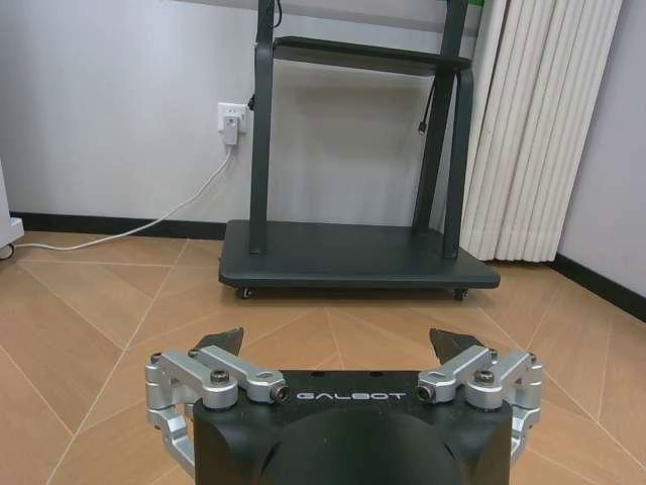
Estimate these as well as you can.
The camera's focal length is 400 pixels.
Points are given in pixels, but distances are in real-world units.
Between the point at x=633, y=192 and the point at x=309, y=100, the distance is 95.1 centimeters.
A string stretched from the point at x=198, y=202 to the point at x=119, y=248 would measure 27.3 centimeters.
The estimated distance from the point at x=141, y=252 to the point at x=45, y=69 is 57.6 centimeters.
